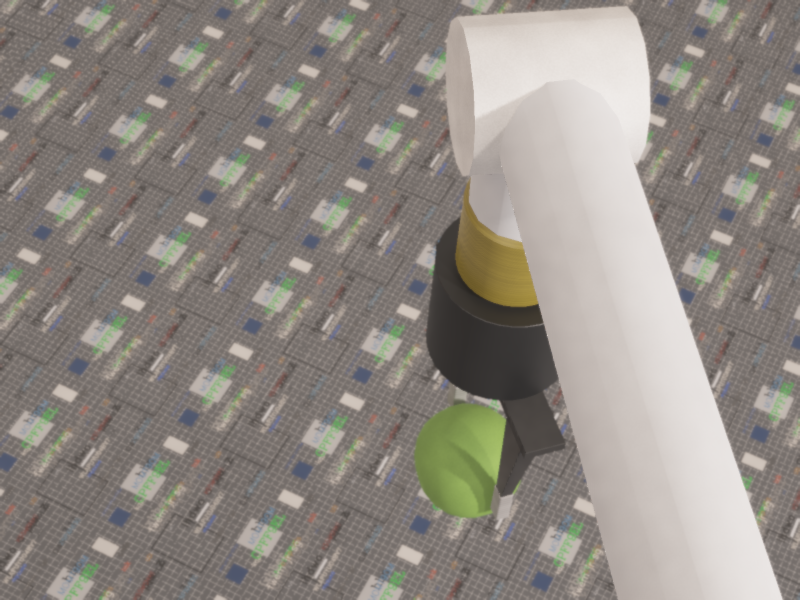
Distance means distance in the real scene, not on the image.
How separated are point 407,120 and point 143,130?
35.7cm

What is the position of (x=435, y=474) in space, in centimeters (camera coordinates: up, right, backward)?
(-9.5, 1.9, -94.5)

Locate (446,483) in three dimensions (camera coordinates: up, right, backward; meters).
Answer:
(-0.100, 0.025, -0.942)

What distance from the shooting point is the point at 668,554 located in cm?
55.1

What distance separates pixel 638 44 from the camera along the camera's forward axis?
27.63 inches

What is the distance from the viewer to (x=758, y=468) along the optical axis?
2.055 m

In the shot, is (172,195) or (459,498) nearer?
(459,498)

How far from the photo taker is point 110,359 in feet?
6.880

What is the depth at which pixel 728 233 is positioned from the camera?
7.450ft

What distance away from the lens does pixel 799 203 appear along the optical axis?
2.309m

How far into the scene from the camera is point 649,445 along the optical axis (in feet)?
1.892

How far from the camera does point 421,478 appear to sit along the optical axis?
95.9cm

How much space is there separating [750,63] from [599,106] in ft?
6.034

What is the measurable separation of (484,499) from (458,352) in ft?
0.458

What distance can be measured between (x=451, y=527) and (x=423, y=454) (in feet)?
3.435

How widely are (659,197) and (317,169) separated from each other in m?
0.456

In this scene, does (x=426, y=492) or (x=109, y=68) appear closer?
(x=426, y=492)

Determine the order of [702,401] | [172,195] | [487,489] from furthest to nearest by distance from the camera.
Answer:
[172,195] > [487,489] > [702,401]

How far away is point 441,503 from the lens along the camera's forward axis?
95.3 cm

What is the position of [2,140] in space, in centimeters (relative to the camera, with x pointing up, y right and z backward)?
(21.2, -52.8, -229.8)

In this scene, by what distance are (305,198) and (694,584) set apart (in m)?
1.754

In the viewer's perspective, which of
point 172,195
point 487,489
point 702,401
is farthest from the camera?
point 172,195

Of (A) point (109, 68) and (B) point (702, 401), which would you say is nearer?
(B) point (702, 401)
